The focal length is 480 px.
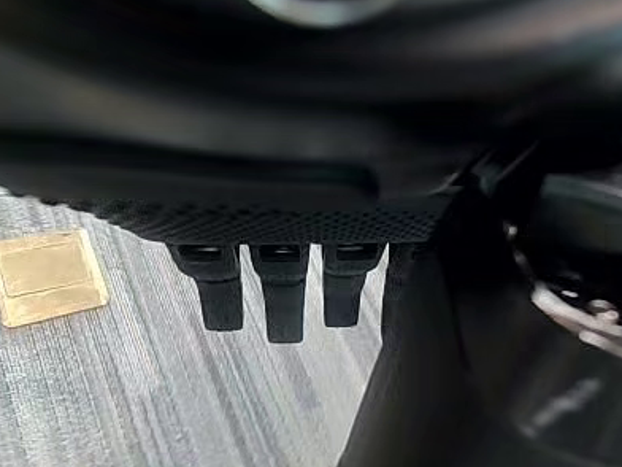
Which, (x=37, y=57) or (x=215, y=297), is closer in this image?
(x=37, y=57)

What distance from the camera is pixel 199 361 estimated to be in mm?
616

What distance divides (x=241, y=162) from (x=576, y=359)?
0.050m

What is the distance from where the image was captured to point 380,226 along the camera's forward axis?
0.274ft

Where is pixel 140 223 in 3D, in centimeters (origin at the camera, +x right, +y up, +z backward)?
(-3.0, 0.2, -8.5)

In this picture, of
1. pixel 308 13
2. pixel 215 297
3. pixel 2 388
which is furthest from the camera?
pixel 2 388

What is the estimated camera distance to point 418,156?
0.212 ft

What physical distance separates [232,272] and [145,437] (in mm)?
508

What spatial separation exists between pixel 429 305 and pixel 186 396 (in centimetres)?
58.2

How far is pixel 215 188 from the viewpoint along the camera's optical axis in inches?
2.75

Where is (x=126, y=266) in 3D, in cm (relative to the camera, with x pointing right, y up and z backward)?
(-24.3, -4.4, -63.8)

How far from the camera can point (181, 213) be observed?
80 millimetres

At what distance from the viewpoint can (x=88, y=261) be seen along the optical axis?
626mm

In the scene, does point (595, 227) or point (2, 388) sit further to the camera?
point (2, 388)

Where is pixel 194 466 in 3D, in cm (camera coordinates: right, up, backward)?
(-14.0, -27.8, -55.0)

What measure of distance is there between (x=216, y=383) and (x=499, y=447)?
58.9 centimetres

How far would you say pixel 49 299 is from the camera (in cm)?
59.2

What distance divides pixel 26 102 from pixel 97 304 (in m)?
0.596

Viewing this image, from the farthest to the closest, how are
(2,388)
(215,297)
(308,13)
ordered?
(2,388) > (215,297) > (308,13)

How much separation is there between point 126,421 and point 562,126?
60.6cm

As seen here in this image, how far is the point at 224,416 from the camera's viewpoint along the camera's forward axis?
59.1 centimetres

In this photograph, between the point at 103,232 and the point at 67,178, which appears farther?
the point at 103,232

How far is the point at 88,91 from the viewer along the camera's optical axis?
60mm
